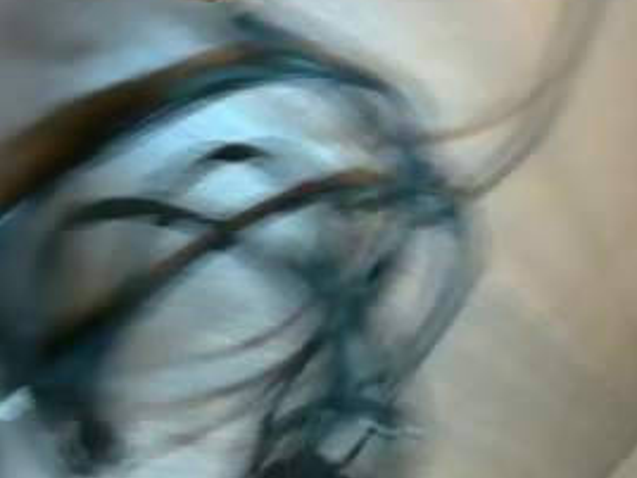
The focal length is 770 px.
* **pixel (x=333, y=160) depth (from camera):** 0.208 meters
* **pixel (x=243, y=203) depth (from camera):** 0.198 meters
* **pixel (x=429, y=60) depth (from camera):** 0.208 meters
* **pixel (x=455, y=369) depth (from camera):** 0.349 meters
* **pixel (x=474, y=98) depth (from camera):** 0.231 meters
